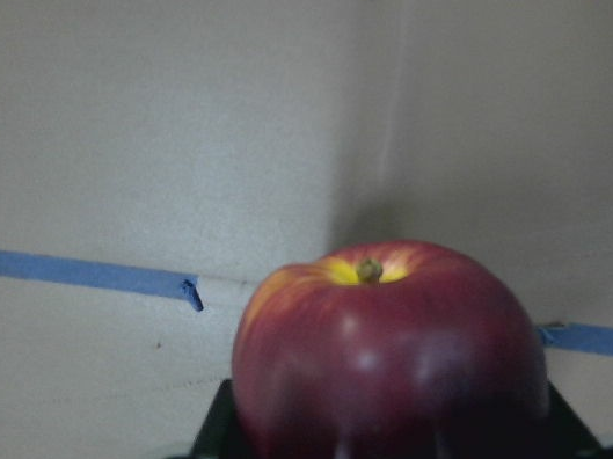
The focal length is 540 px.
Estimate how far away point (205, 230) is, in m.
0.181
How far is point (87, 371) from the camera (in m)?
0.200
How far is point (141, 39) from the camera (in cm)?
16.8
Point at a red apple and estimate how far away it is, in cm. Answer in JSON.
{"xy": [389, 365], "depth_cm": 11.4}
